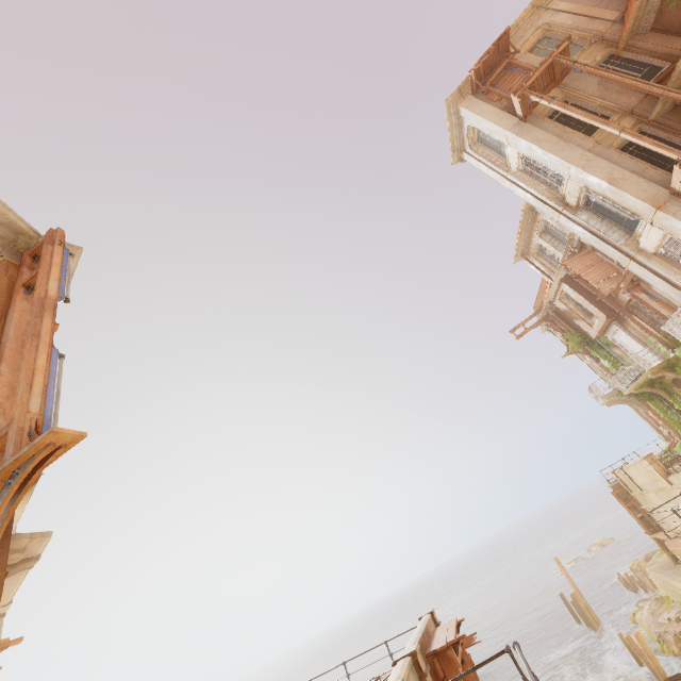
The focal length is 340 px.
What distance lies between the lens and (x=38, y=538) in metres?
3.96

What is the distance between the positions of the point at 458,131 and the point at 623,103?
8.34 meters

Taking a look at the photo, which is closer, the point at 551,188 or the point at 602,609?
the point at 551,188

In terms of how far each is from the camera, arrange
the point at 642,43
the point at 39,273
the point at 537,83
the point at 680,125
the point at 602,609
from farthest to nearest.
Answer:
1. the point at 602,609
2. the point at 537,83
3. the point at 642,43
4. the point at 680,125
5. the point at 39,273

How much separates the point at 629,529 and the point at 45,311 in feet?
293

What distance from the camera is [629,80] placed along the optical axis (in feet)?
40.5

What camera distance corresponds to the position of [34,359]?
4.05m

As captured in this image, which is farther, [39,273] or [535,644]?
[535,644]

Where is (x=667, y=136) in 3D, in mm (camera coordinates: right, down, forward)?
(12267, -7639, 12766)

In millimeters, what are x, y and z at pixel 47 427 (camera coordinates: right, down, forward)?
(-3208, 949, 3727)

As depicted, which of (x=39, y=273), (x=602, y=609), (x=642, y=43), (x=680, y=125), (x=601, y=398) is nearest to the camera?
(x=39, y=273)

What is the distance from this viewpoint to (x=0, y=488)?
3.36 meters

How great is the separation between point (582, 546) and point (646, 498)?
2731 inches

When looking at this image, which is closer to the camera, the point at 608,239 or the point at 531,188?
the point at 608,239

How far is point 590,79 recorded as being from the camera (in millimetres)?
14742

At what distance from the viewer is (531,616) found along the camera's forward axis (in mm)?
44312

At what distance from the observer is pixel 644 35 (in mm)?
13812

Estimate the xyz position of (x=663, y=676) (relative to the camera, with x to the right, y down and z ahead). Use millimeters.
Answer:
(15916, 16545, 16781)

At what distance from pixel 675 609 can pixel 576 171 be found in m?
24.8

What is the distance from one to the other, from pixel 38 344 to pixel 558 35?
23966 mm

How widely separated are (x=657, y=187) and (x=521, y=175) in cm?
668

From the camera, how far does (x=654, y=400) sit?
22.3m

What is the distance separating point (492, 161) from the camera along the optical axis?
756 inches
